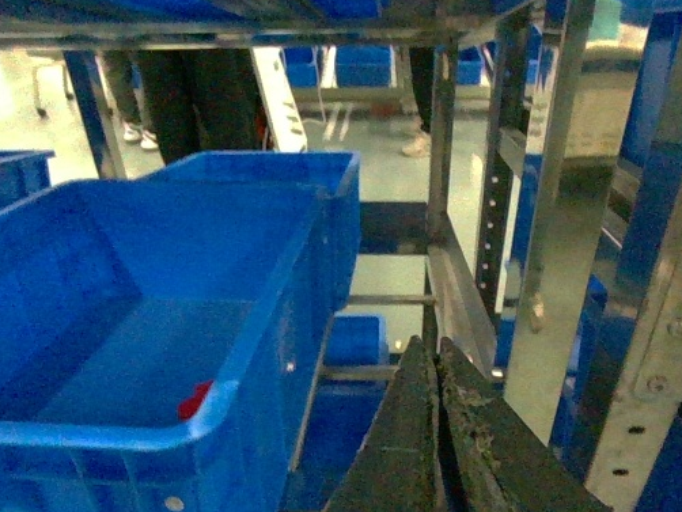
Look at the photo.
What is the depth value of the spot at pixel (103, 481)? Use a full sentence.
The distance from the camera to the spot at pixel (103, 481) is 27.5 cm.

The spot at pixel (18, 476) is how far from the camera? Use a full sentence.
From where the picture was taken, the spot at pixel (18, 476) is about 28.1 cm away.

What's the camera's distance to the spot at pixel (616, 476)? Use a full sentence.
The spot at pixel (616, 476) lies at roughly 42.5 cm from the camera.

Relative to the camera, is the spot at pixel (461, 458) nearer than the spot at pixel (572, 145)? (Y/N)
Y

